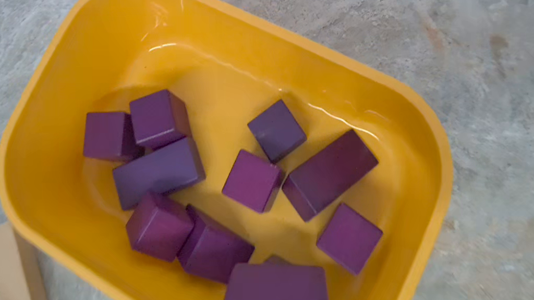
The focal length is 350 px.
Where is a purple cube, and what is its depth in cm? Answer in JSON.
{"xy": [338, 165], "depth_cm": 21.1}
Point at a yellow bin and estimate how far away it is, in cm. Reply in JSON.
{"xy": [147, 35], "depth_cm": 25.2}
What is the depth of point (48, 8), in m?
0.28
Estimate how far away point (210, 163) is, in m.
0.24
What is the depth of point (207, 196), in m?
0.24
